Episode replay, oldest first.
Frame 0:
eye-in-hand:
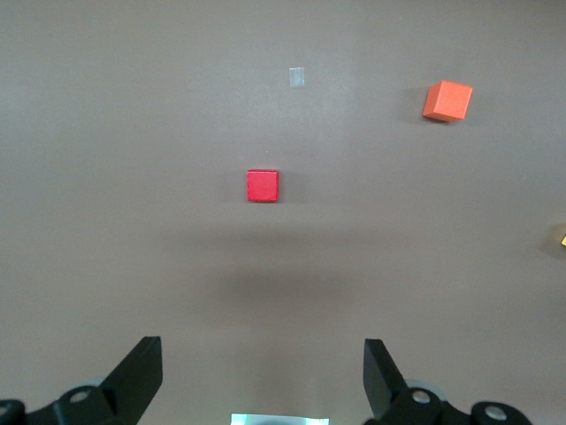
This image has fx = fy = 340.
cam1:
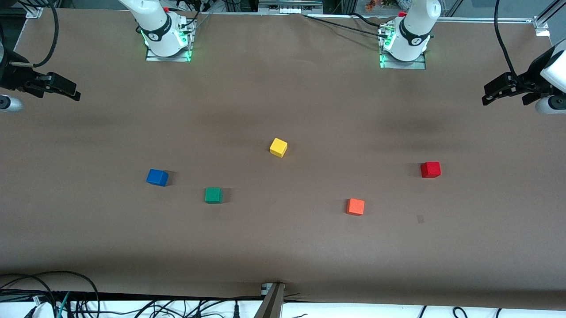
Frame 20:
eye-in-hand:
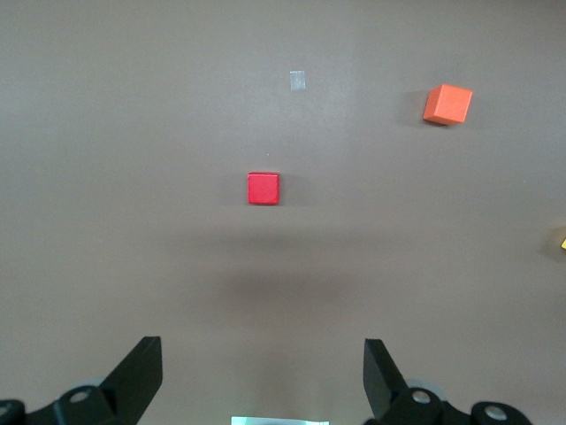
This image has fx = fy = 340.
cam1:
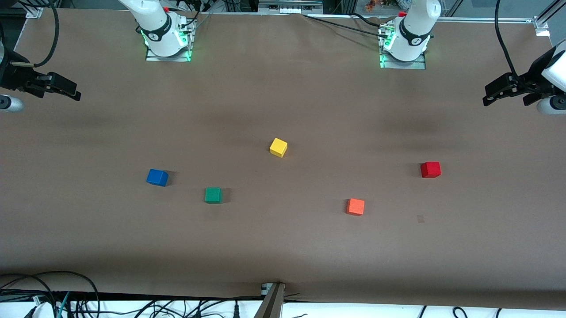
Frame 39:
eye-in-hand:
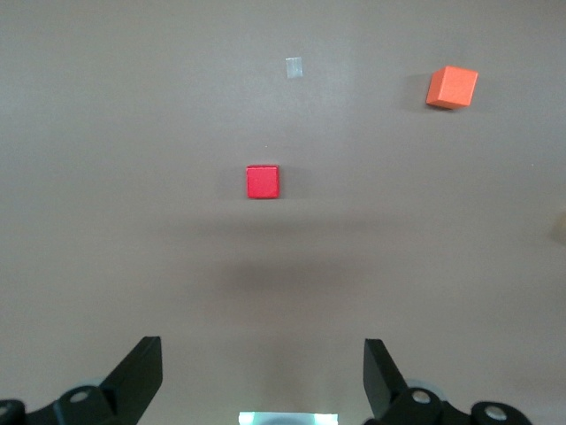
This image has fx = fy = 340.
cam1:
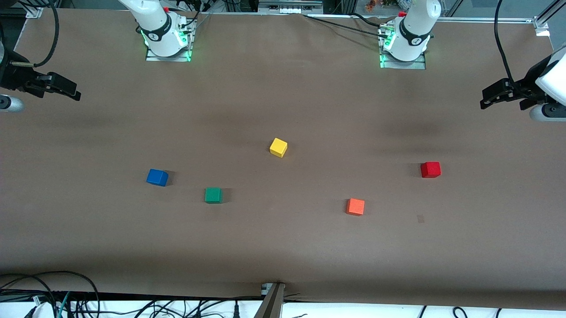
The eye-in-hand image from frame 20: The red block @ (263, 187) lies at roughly 55.2cm from the camera.
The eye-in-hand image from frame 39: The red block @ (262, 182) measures 5.2cm across.
